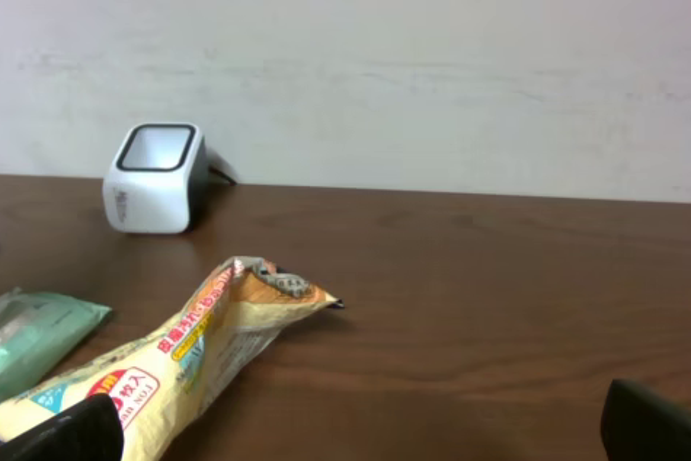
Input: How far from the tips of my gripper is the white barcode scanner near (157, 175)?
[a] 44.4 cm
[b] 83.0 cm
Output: a
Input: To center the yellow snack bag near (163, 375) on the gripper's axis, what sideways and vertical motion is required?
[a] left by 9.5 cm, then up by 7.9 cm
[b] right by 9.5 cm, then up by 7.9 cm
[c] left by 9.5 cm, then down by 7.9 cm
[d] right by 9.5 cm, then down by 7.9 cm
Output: c
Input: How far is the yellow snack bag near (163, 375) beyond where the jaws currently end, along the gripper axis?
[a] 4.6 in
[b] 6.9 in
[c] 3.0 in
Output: a
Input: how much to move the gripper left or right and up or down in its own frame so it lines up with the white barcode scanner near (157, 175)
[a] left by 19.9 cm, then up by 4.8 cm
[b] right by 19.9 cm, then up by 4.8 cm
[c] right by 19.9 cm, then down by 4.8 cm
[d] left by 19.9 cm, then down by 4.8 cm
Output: d
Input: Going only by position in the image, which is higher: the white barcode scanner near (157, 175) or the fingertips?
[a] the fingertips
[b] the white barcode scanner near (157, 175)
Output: b
